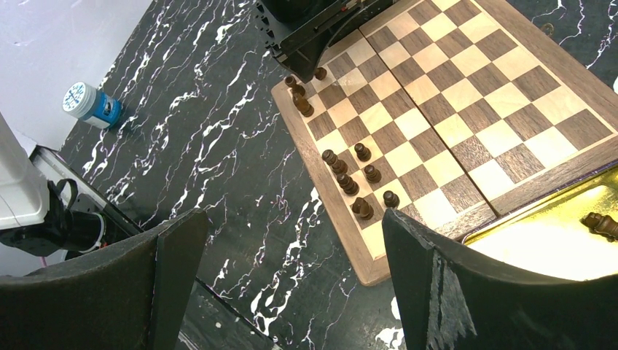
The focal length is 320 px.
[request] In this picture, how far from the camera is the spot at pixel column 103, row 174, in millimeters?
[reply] It's about 571 millimeters away.
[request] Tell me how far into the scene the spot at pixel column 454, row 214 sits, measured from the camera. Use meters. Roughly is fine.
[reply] It's 0.30 meters away.
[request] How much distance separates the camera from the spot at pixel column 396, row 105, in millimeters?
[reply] Close to 359 millimeters.
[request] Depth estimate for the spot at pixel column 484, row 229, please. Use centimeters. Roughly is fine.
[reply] The camera is 29 centimeters from the spot at pixel column 484, row 229.
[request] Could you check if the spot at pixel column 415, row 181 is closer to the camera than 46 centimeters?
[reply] yep
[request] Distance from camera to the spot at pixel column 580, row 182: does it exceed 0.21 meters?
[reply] yep
